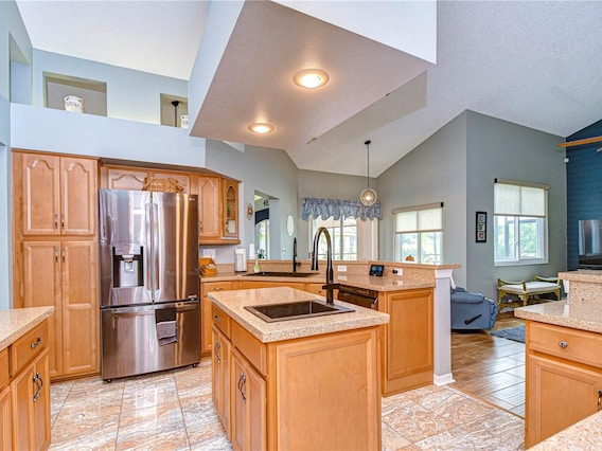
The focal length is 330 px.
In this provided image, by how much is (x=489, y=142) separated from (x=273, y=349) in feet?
21.5

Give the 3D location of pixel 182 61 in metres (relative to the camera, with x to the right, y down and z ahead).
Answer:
(-1.45, -2.01, 3.98)

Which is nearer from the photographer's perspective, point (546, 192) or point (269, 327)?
point (269, 327)

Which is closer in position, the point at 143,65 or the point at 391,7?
the point at 391,7

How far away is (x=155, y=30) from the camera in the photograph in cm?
344

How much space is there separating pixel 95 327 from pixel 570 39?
23.0ft

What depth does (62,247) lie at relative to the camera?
3.00 metres

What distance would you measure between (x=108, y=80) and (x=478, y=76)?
534 centimetres

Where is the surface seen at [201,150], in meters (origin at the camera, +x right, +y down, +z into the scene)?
(-1.13, -0.85, 3.69)

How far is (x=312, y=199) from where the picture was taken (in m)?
7.23

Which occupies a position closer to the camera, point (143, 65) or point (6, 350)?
point (6, 350)

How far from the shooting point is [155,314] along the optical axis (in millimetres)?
3143

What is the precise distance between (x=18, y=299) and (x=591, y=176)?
9782 mm

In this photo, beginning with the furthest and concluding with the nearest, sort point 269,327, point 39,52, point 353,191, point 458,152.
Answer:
point 353,191 → point 458,152 → point 39,52 → point 269,327

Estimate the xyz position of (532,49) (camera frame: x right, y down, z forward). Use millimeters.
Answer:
(3320, -2531, 4714)

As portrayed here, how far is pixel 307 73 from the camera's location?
2.02 metres

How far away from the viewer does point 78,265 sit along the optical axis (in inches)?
120

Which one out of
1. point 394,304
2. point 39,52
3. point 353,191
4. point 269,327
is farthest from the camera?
point 353,191

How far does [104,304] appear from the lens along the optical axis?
9.83ft

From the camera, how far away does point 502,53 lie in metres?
4.76

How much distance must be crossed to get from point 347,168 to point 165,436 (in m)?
6.32

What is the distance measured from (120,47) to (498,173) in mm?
6628

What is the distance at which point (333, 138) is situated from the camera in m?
6.14
